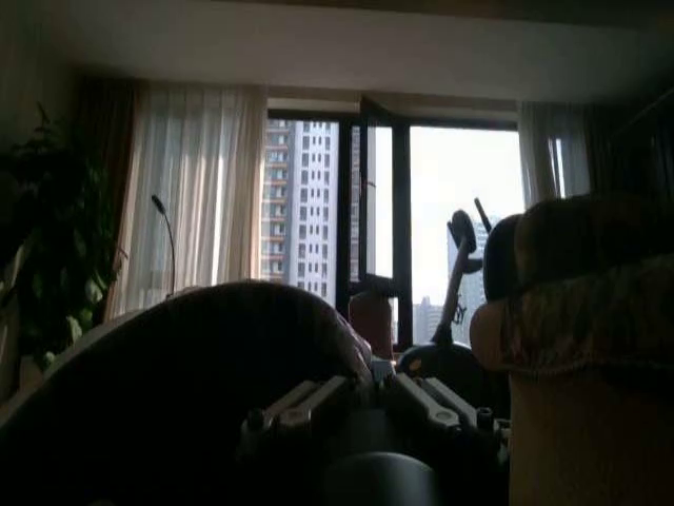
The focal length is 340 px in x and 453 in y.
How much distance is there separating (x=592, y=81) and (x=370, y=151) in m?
1.933

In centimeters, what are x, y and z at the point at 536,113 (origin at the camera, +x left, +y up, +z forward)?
(-192.2, 106.0, 328.1)

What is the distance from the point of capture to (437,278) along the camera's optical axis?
3.227 metres

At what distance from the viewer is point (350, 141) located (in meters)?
3.440

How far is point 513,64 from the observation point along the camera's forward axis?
2.739m

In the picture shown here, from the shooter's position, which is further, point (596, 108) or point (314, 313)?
point (596, 108)

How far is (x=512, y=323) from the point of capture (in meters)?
1.031

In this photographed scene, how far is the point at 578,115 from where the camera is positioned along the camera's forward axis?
10.629 ft

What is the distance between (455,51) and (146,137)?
8.984 ft

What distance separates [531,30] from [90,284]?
3290 mm

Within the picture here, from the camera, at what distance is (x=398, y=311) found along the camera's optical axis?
314.8 centimetres

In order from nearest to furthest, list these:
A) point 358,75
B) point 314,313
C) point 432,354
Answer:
point 314,313, point 432,354, point 358,75

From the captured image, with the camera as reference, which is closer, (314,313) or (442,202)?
(314,313)

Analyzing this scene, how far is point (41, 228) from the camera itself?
2.124m

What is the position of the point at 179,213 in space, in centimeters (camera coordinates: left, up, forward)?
(142.0, 30.8, 305.1)

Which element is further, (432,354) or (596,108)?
(596,108)

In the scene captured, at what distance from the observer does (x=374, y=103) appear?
128.07 inches

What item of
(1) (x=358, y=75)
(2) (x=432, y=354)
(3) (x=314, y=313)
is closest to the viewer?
(3) (x=314, y=313)

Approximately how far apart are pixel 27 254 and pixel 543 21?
3577 mm

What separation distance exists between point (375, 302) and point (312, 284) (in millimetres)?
574

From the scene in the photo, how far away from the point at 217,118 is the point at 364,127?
1385 mm

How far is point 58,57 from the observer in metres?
2.796

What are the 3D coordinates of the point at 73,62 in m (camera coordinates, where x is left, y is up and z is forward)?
(2.277, 1.267, 2.926)
